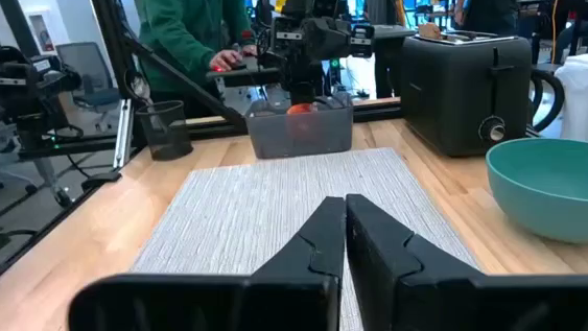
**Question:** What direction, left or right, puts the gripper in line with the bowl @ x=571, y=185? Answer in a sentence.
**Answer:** Horizontally, the bowl @ x=571, y=185 is offset from the gripper to the right.

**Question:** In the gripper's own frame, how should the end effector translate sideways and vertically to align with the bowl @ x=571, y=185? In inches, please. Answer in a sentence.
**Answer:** To center the bowl @ x=571, y=185 on the tool axis, the gripper moves 11 inches right and 5 inches down.

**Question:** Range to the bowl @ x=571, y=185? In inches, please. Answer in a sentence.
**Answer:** Along the camera's viewing axis, the bowl @ x=571, y=185 is 16 inches out.

